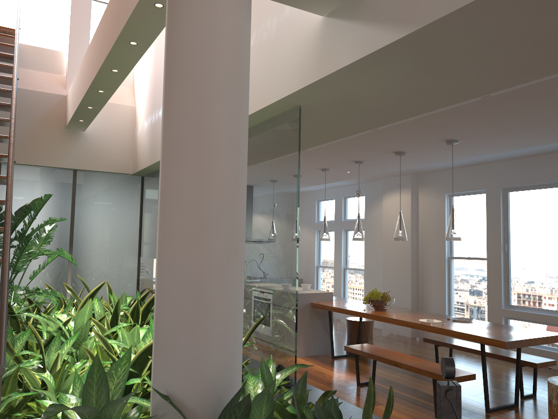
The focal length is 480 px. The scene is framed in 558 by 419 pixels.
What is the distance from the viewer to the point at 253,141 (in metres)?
3.32

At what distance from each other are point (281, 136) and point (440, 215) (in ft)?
17.7

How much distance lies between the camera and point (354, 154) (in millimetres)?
5573

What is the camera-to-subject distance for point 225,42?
174 centimetres

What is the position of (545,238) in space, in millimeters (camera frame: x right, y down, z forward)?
(3465, 379, 6290)

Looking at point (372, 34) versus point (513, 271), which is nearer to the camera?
point (372, 34)

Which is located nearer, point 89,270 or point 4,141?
point 4,141

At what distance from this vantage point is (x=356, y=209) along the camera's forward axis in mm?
9673

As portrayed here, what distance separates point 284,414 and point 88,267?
4073 mm

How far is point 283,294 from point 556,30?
1.87 m

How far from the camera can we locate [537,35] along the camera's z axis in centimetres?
185

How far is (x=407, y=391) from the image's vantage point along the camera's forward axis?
194 inches

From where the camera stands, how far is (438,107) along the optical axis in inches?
111

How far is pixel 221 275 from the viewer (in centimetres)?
168

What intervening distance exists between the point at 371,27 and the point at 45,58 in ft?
15.6

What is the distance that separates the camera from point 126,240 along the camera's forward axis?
5.78m

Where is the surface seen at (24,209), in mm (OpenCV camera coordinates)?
(-2283, 2, 4330)

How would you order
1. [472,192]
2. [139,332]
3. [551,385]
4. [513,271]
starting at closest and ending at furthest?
[139,332] < [551,385] < [513,271] < [472,192]

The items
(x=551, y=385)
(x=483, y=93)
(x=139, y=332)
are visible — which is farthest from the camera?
(x=551, y=385)

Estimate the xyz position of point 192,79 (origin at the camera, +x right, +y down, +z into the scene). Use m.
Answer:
(-0.31, -0.46, 1.71)

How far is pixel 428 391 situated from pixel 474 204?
338 centimetres

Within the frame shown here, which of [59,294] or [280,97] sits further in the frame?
[59,294]

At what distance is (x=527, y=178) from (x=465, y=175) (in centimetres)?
101
